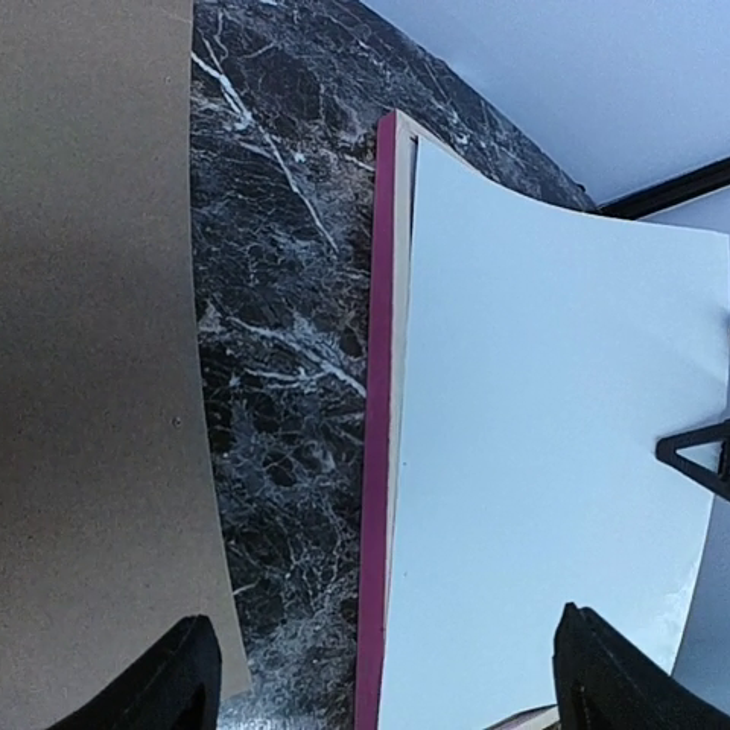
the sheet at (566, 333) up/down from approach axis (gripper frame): 4.3 centimeters down.
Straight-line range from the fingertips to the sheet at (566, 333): 32.7 centimeters.
